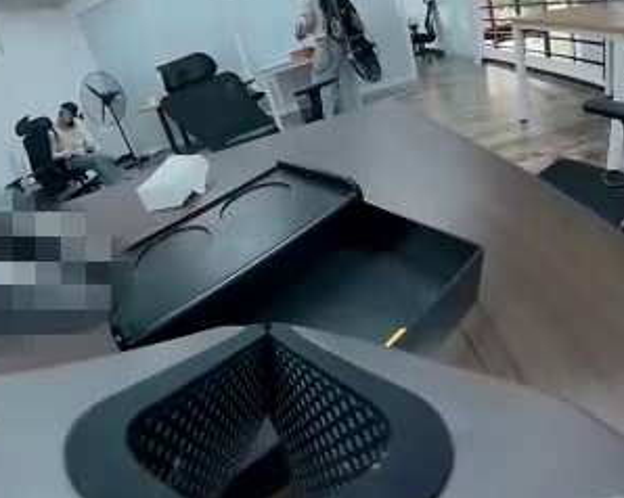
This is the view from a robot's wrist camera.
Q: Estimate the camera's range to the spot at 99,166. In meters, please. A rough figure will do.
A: 2.9 m.
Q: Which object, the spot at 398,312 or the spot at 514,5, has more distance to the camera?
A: The spot at 514,5.
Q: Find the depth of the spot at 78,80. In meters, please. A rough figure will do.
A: 3.3 m.
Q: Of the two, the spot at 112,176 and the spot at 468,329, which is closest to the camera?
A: The spot at 468,329.
